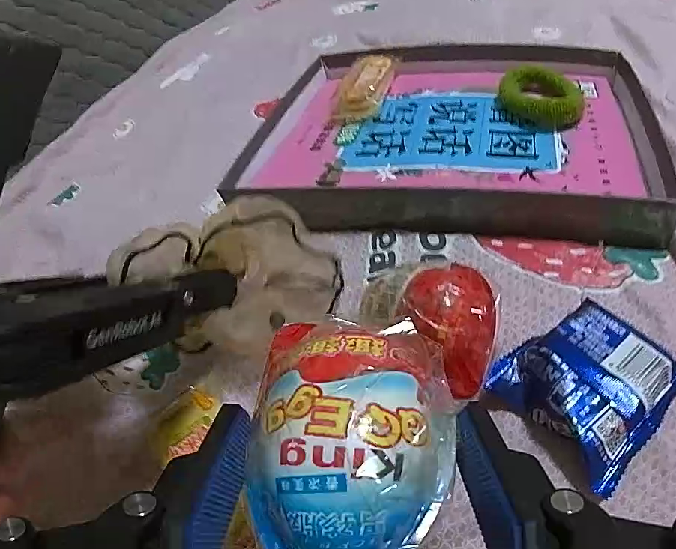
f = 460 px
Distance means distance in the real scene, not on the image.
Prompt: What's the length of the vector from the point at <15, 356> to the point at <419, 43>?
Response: 48.8cm.

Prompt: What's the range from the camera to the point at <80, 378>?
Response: 10.6cm.

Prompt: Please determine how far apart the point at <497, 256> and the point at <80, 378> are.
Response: 21.6cm.

